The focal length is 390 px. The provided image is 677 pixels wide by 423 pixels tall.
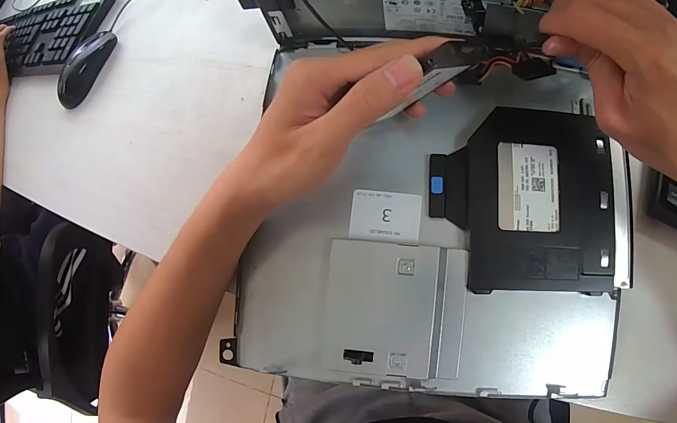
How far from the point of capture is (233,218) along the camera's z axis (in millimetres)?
235

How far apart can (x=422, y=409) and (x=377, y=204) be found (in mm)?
299

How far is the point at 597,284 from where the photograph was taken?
22.8 cm

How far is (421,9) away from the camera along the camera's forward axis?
26.5 centimetres

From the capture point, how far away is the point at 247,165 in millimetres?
223

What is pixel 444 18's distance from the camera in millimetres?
270

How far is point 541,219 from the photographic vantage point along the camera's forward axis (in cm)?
24.5

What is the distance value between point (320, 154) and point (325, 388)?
1.347ft

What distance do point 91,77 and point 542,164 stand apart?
1.573 feet

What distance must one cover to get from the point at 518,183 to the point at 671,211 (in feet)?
0.470

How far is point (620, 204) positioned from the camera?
23.0cm

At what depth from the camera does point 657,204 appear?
0.776 ft

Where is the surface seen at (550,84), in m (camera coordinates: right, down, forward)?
(0.159, -0.102, 0.258)

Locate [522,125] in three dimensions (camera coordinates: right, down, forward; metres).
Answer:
(0.131, -0.065, 0.257)

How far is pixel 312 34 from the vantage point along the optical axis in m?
0.310

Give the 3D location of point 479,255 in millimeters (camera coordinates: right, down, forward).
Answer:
(95, 29, 251)
